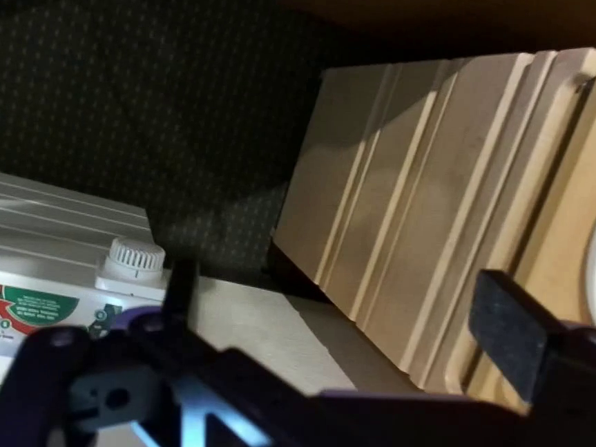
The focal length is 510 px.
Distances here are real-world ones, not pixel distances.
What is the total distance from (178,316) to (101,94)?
1.048 meters

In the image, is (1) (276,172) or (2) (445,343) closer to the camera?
(2) (445,343)

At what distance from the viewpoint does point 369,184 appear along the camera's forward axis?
83.2cm

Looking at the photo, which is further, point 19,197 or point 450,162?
point 19,197

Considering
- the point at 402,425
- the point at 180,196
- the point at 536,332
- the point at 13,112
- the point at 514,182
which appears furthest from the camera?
the point at 180,196

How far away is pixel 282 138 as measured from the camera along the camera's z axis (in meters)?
1.202

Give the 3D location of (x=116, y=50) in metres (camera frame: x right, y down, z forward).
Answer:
(-0.382, -0.364, 1.034)

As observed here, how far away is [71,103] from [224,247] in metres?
0.474

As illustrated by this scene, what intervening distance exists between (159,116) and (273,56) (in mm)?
291

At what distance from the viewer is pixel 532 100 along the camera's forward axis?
0.563 m

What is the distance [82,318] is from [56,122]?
66.1cm

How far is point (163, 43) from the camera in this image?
3.489 ft

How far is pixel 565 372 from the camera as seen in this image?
0.331 ft

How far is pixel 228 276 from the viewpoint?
49.49 inches

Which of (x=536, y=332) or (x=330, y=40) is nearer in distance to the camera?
(x=536, y=332)

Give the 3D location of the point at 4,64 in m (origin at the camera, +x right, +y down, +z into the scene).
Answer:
(-0.591, -0.321, 0.969)

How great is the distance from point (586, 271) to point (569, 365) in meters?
0.490

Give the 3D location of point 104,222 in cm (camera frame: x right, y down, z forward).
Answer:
(-30.8, -0.1, 78.2)

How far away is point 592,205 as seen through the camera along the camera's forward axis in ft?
1.719

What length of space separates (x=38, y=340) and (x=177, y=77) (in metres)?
1.065

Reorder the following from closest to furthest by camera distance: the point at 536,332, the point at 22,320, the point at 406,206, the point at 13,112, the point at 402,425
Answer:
the point at 402,425, the point at 536,332, the point at 22,320, the point at 406,206, the point at 13,112

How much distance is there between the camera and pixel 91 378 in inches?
3.92

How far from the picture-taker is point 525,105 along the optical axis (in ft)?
1.869
